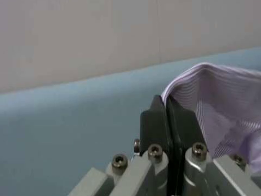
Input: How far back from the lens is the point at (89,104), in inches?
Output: 25 in
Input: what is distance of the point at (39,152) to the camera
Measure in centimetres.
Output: 66 cm
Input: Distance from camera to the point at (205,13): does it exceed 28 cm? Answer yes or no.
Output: Yes
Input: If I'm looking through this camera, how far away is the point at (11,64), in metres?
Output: 0.70 m
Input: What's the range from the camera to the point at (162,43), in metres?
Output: 0.70 m
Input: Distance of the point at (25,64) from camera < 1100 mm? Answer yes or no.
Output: Yes
